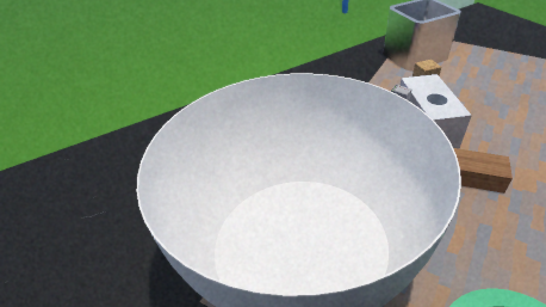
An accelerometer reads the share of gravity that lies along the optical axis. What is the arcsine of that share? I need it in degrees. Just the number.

41

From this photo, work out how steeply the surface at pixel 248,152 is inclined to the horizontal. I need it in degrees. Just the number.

70

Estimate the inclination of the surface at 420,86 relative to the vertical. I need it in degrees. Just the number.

90

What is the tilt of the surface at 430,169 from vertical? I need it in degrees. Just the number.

8

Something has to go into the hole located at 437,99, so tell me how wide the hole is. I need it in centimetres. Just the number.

2.3

